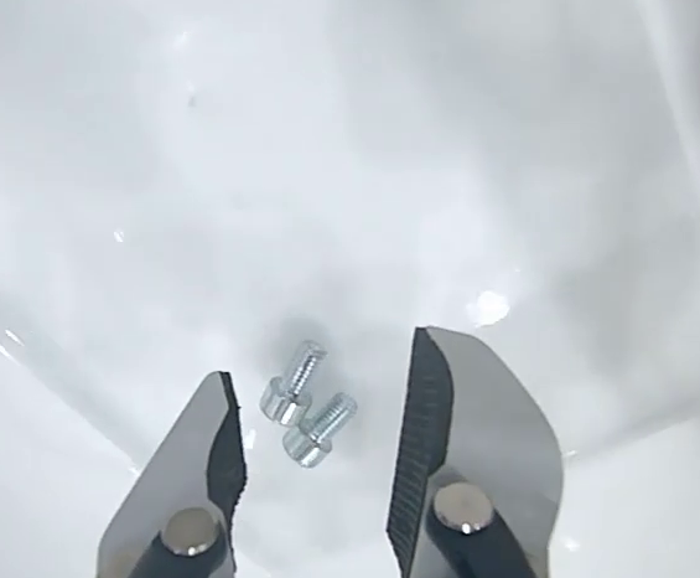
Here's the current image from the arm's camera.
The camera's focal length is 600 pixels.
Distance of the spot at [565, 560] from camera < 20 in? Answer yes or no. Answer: yes
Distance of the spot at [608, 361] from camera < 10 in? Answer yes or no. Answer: yes
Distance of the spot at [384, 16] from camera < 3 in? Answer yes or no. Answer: no
